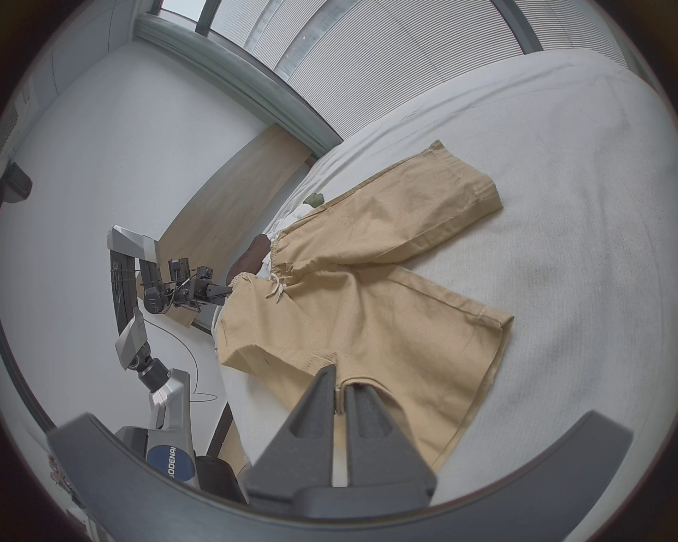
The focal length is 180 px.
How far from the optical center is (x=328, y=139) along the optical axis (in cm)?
116.9

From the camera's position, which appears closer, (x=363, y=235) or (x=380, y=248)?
(x=380, y=248)

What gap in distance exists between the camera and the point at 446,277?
154mm

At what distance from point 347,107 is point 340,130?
182 millimetres

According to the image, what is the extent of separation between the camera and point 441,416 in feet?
0.31

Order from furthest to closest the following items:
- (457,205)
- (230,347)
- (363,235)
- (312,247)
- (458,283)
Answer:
(312,247)
(363,235)
(230,347)
(457,205)
(458,283)

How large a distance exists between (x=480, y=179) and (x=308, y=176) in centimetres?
118.2

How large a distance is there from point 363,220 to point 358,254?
0.348 feet

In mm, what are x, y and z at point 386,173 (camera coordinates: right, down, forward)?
(100, -207, 350)

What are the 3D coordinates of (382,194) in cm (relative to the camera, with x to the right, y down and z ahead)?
(7.8, -13.4, 30.0)

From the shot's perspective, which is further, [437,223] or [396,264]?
[396,264]

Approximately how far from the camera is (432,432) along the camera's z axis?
0.298 ft

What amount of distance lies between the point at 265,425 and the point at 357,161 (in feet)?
2.31

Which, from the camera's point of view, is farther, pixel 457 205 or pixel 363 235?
pixel 363 235

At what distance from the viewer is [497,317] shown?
105 millimetres

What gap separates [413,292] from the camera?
0.17 m

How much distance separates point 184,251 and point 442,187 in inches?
45.00

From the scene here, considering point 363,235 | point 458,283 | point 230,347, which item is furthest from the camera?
point 363,235

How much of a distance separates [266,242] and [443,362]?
0.65 metres

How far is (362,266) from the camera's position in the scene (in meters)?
0.23

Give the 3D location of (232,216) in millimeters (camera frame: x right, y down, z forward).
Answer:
(-624, -330, 969)

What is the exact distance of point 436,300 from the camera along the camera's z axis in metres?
0.15

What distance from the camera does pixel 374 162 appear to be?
44.0 cm
